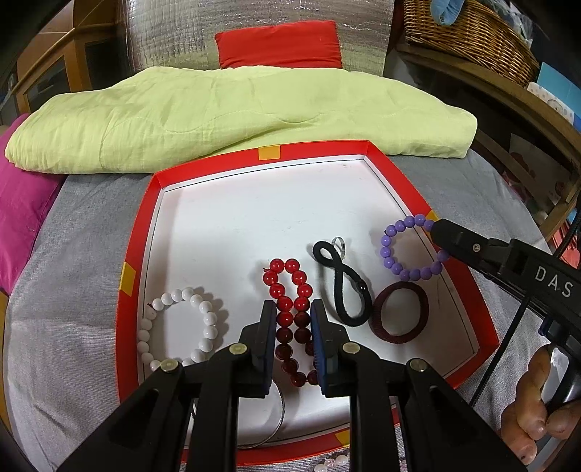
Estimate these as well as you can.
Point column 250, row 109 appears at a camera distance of 24.1 cm.
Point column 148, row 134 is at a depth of 20.7 cm.
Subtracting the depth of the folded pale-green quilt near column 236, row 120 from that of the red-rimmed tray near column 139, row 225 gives -6.5 cm.
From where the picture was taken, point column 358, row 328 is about 14.2 cm away.
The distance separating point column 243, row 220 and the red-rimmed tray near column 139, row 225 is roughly 10.1 cm.
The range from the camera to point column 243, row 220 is 20.0 cm.
